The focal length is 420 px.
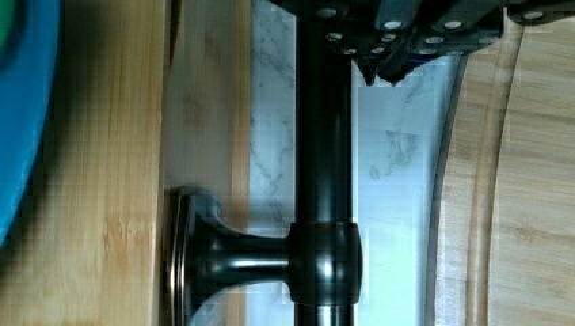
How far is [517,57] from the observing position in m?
0.209

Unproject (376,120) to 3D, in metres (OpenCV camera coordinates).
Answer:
(0.043, -0.020, 0.220)

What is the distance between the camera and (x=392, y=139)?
217mm

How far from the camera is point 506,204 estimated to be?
20.0 cm

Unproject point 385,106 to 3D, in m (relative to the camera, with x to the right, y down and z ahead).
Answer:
(0.048, -0.027, 0.220)

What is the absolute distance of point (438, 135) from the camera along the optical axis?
0.217 metres

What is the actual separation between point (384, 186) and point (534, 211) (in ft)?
0.230

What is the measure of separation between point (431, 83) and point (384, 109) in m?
0.028

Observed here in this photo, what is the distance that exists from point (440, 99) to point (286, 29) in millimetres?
91

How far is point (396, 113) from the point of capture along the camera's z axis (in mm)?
218

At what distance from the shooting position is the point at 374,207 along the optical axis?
21.6 cm

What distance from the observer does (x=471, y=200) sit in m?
0.202

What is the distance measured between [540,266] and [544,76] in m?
0.092

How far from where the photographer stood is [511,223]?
0.652 ft

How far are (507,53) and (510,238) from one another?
9.1 centimetres

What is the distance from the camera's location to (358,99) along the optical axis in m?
0.224

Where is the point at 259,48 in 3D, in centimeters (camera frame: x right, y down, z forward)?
(-1.9, -6.1, 23.3)
